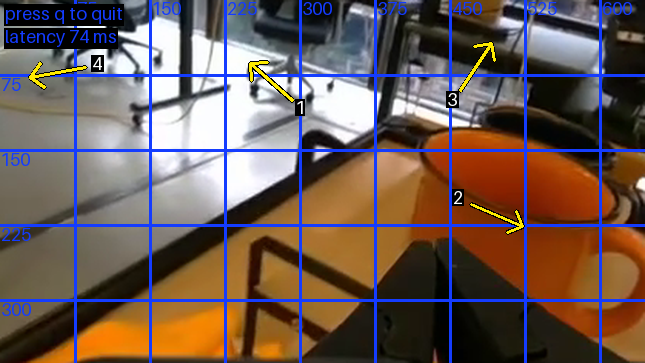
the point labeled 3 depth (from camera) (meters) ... 1.151
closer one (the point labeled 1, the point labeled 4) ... point labeled 4
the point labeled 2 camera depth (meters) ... 0.225
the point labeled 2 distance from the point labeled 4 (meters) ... 3.452
